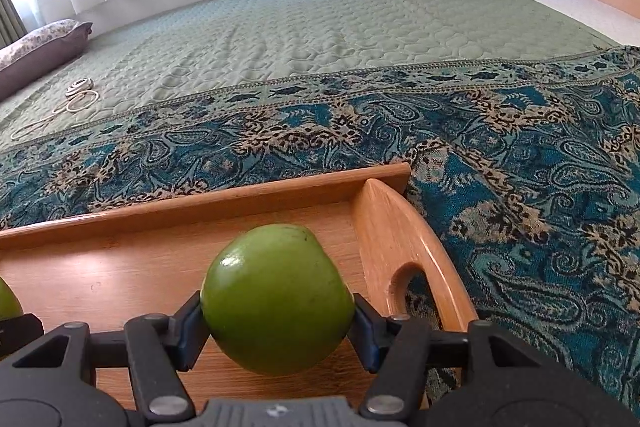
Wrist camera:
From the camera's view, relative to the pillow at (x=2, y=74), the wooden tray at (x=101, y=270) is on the right.
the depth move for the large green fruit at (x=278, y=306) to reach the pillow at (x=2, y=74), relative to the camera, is farther
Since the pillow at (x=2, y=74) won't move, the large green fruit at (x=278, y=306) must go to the left in the image to meet it.
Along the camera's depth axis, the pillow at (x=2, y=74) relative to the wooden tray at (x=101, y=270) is farther.
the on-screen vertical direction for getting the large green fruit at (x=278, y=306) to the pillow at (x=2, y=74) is up
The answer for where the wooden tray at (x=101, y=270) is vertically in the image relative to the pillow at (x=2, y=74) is down.
